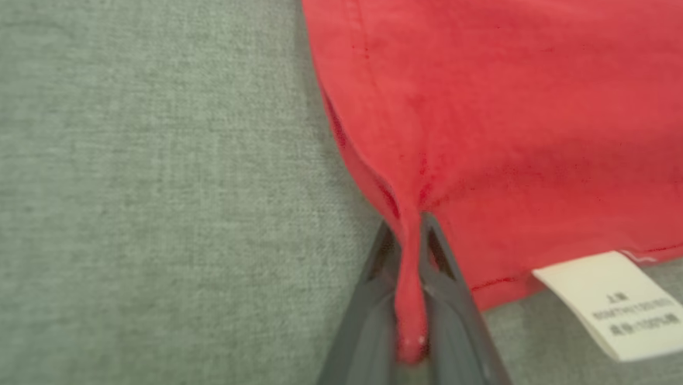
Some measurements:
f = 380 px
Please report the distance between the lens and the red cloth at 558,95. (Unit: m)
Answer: 0.120 m
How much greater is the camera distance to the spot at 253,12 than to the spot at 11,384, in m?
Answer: 0.060 m
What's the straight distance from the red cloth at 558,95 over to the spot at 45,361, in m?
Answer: 0.153 m
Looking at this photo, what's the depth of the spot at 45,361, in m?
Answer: 0.077 m
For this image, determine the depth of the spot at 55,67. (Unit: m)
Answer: 0.111 m
